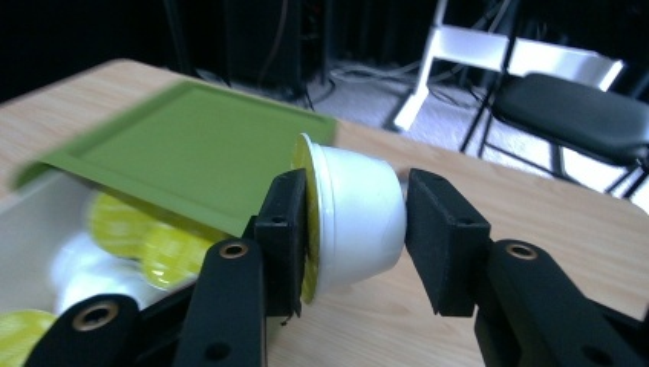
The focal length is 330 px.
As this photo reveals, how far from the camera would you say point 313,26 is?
5.240 ft

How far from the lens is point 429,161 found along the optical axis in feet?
1.384

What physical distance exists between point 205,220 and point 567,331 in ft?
0.466

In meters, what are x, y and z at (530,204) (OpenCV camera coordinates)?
(0.233, 0.024, 0.373)

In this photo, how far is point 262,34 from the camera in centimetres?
140.8

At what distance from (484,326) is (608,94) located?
135.5 centimetres

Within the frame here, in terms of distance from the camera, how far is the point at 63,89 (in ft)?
1.637

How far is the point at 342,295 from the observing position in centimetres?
27.4

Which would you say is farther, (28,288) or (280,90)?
(280,90)

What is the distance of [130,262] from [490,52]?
5.575 ft

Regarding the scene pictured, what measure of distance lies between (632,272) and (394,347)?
249mm

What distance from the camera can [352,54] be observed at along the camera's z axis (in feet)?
6.959

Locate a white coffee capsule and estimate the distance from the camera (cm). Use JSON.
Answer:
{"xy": [352, 219], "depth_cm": 8.8}

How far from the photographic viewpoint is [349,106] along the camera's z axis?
69.04 inches

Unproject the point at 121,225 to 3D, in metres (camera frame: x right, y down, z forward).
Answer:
(-0.127, 0.027, 0.208)

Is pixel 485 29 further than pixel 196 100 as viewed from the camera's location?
Yes

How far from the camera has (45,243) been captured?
0.197 meters

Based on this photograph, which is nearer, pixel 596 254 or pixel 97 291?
pixel 97 291
